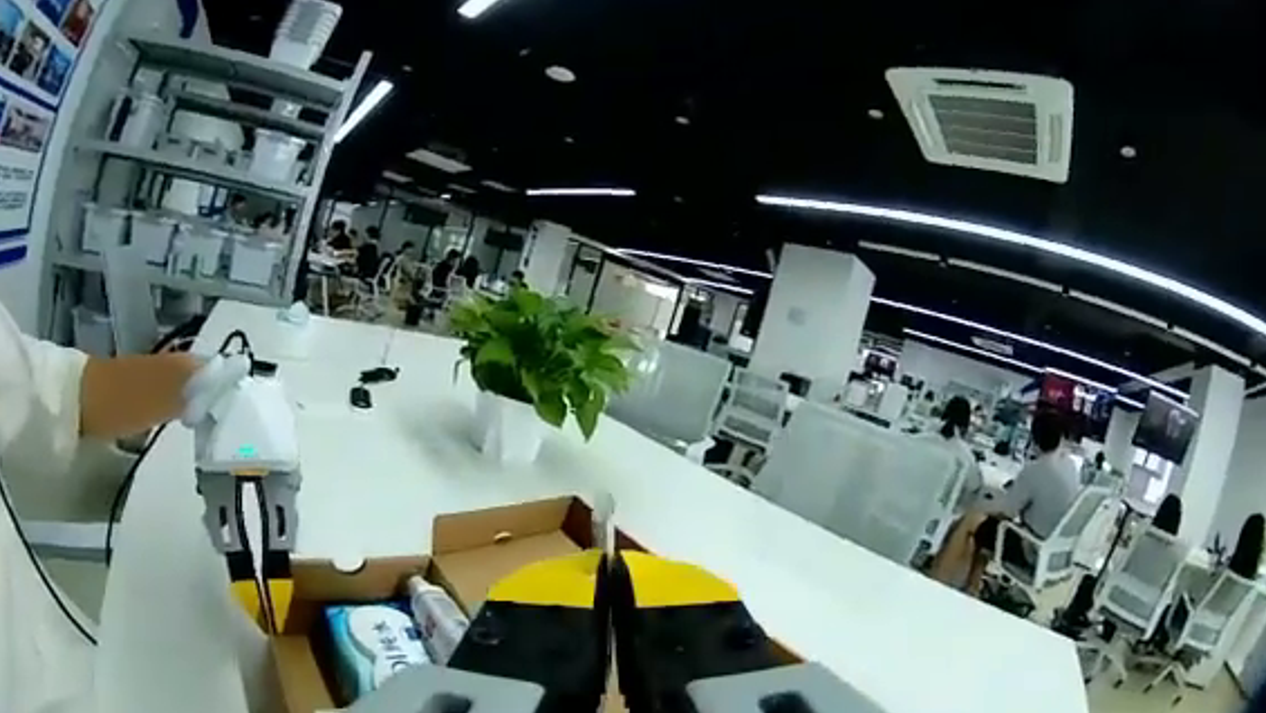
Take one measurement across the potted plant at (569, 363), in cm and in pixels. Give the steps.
Physical span ≈ 30.1 cm
Opposite edges: (475, 385), (633, 349)
Apparent span = √((633 - 475)² + (385 - 349)²) = 162 px
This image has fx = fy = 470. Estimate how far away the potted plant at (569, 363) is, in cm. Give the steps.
Depth = focal length · physical span / apparent span = 470 · 30.1 / 162 = 87.3 cm
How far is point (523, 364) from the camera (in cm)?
80.8
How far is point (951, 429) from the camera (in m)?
2.009
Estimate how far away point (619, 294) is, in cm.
499.3
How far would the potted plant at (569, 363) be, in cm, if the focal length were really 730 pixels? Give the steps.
Depth = focal length · physical span / apparent span = 730 · 30.1 / 162 = 135.6 cm
